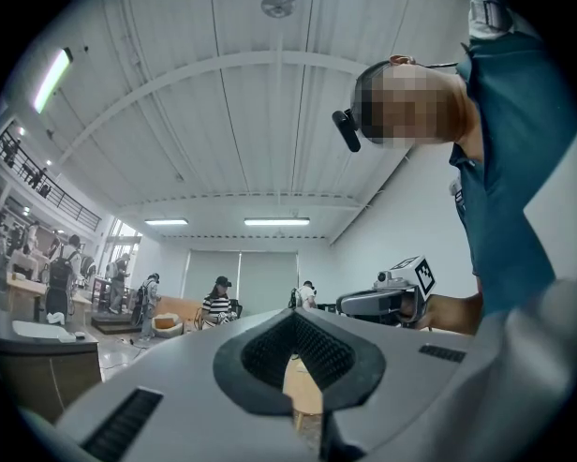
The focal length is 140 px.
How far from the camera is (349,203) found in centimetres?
243.0

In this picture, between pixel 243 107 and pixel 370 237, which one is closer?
pixel 243 107

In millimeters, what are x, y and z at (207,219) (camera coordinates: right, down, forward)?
(-1937, -277, 3099)

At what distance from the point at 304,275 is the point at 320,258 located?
698mm

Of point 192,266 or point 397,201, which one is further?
point 192,266

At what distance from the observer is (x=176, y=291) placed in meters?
3.385

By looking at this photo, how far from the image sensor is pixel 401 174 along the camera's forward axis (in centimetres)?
159.4

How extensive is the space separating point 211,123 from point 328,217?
2.752 metres

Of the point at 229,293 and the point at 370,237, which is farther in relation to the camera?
the point at 229,293

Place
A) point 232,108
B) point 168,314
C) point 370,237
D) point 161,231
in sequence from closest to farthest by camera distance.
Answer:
1. point 232,108
2. point 370,237
3. point 168,314
4. point 161,231

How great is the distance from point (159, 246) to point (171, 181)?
11.233ft

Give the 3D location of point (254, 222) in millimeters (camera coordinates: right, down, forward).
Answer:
(-608, -152, 2461)

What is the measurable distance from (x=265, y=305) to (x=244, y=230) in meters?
2.172

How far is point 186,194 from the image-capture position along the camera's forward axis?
2227 mm

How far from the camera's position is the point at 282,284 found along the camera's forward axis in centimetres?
388.1

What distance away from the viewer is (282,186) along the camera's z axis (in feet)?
7.228

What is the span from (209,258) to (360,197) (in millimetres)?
4379

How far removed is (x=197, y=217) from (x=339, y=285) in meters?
4.074

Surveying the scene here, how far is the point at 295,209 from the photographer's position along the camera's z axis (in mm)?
2829

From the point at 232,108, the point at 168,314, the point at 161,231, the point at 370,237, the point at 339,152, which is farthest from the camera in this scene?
the point at 161,231

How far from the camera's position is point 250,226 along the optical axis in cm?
348.4

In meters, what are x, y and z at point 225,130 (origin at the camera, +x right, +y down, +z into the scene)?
(-0.707, -1.132, 1.319)

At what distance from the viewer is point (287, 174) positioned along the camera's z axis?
1986 mm
